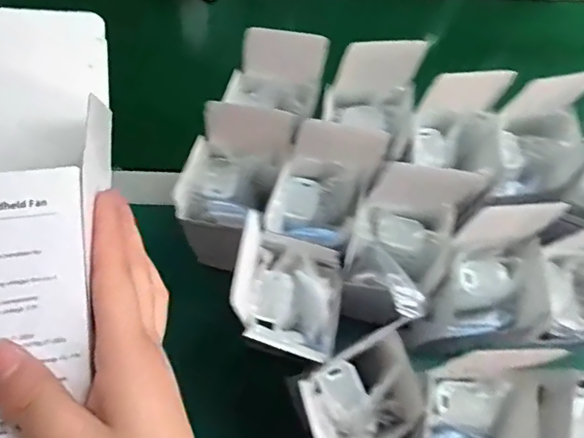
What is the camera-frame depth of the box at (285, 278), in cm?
40.5
